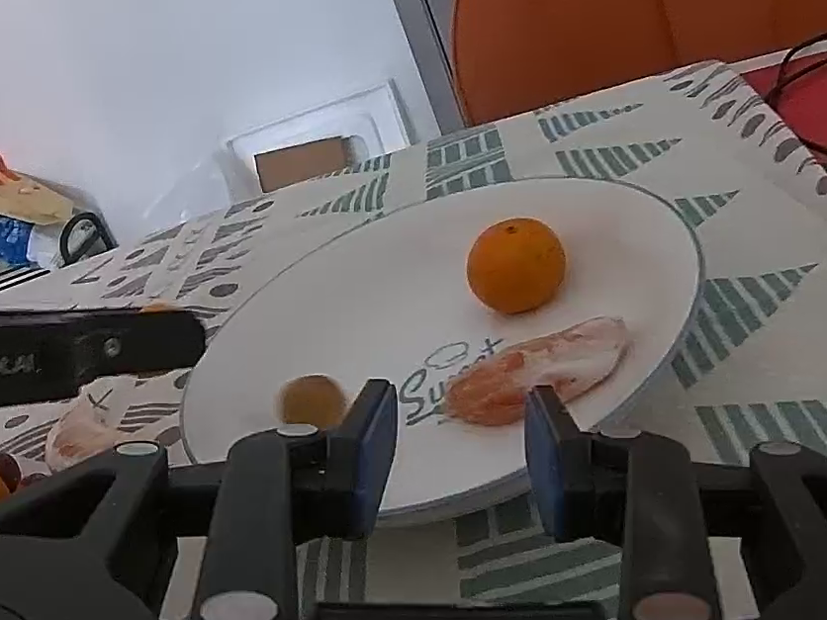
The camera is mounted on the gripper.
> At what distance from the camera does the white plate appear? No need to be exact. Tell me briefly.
Somewhere near 0.34 metres.
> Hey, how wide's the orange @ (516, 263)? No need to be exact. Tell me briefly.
Roughly 0.04 metres.
